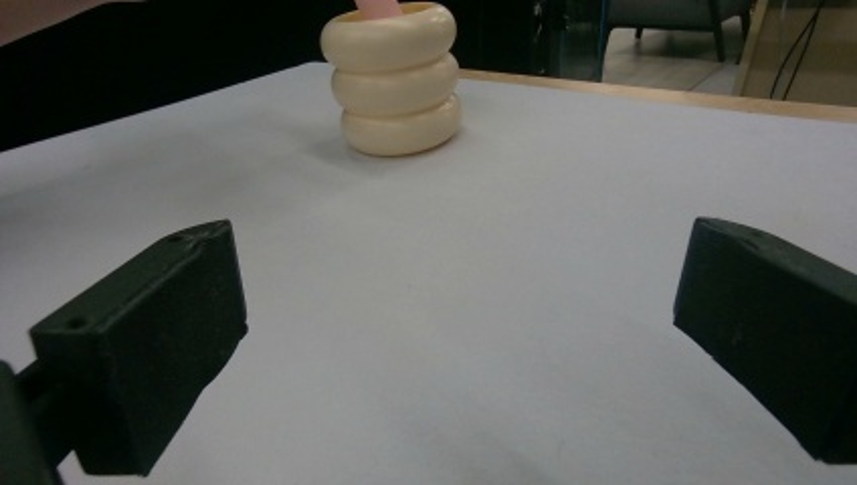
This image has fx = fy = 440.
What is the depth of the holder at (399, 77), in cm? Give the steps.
Actual size ~ 9.5 cm
Edge pixels: (333, 85), (458, 75)
Apparent size = sqrt((458 - 333)**2 + (85 - 75)**2) = 125 px
Distance = focal length * actual size / apparent size = 440 * 9.5 / 125 = 33.4 cm
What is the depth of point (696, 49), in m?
3.092
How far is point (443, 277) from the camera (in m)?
0.219
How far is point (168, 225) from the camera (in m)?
0.300
